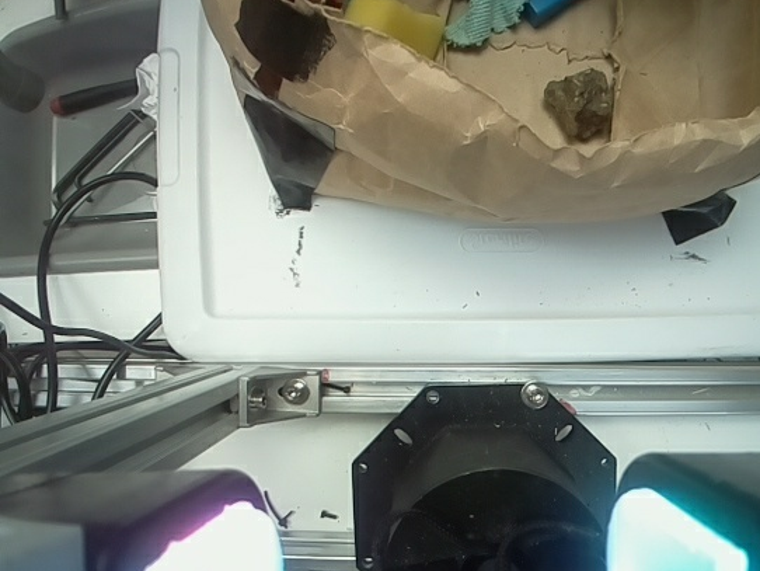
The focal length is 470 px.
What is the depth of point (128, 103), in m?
0.294
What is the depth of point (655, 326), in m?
0.267
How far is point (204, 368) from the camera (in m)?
0.277
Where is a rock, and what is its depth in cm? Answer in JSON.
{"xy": [578, 104], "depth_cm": 25.8}
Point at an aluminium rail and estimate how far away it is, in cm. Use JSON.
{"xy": [379, 392], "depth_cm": 28.0}
